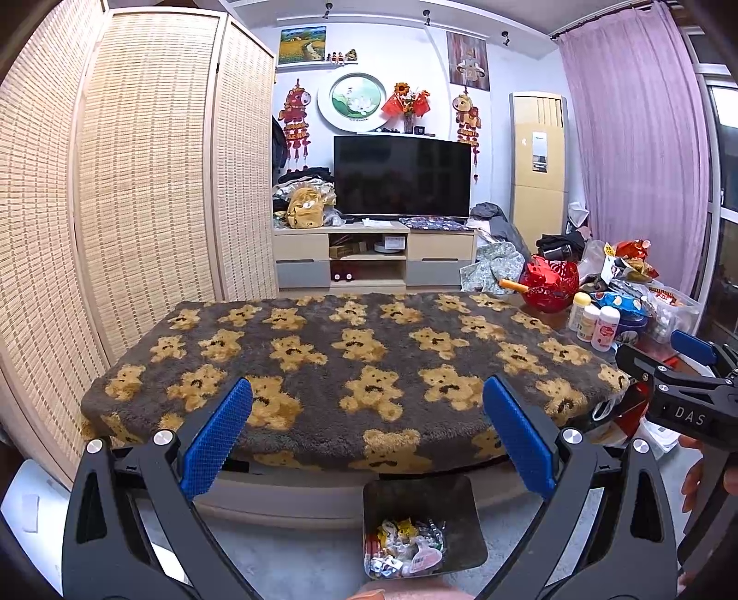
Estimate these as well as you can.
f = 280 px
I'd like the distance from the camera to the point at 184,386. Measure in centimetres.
42.0
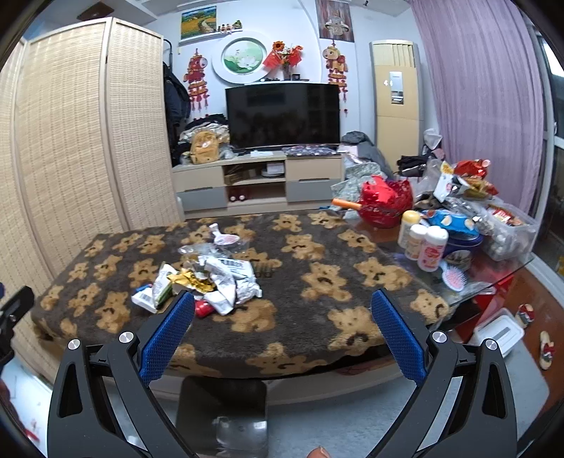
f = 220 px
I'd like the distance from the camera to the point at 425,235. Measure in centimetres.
43.6
